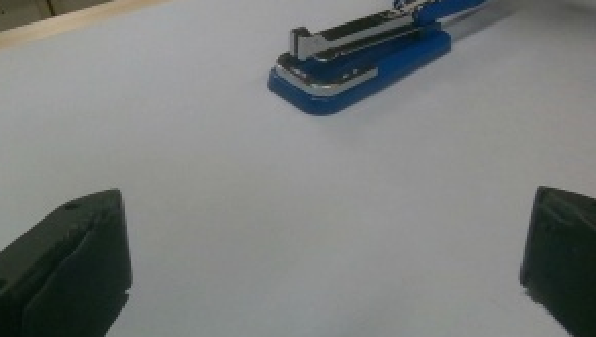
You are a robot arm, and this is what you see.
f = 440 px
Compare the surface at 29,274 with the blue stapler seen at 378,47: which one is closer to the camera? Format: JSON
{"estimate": "surface at 29,274"}
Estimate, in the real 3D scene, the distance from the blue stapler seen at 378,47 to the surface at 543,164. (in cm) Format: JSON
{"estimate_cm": 12.1}
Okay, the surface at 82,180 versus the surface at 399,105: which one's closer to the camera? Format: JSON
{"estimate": "surface at 82,180"}
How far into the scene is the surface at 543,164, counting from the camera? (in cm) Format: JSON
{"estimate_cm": 23.3}
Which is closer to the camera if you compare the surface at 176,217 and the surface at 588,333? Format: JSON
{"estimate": "surface at 588,333"}
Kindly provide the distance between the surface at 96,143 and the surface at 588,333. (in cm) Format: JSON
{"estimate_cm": 23.9}
